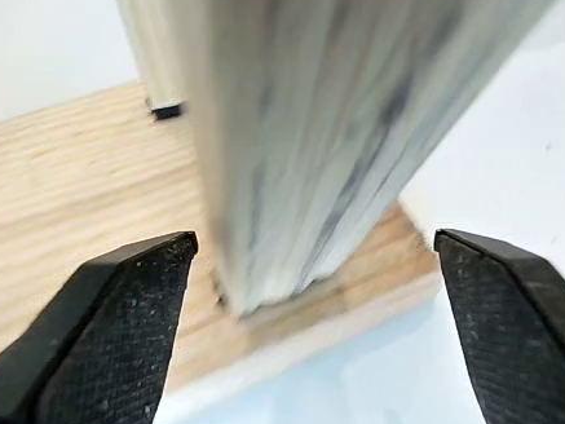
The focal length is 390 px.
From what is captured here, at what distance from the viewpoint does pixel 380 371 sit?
12.0 centimetres

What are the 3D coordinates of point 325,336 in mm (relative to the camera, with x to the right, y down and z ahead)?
(14, 40, 125)

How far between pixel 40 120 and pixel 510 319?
201 mm

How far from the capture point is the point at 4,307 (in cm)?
13.3

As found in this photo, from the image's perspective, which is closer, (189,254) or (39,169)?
(189,254)

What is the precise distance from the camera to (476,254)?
0.08 m

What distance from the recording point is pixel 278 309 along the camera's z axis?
4.94 inches

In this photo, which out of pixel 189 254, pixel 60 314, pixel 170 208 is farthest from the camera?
pixel 170 208

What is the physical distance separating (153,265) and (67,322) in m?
0.02

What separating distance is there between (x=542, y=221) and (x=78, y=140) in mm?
196

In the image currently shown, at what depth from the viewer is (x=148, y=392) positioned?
0.08 metres

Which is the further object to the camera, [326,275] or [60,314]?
[326,275]

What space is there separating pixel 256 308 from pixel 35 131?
0.13 m

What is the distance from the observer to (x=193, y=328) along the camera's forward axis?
0.12m

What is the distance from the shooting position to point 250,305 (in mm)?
119

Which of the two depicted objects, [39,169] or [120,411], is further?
[39,169]

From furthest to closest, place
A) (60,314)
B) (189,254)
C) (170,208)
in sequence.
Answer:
(170,208), (189,254), (60,314)

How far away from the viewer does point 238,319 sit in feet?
0.41

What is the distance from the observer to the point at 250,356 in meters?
0.12

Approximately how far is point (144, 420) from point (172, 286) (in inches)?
1.09

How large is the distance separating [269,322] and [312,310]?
14 mm

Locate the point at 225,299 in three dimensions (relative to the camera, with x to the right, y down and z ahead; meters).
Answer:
(-0.018, 0.028, 0.125)

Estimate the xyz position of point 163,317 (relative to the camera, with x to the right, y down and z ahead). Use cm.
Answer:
(-2.5, 2.3, 8.5)
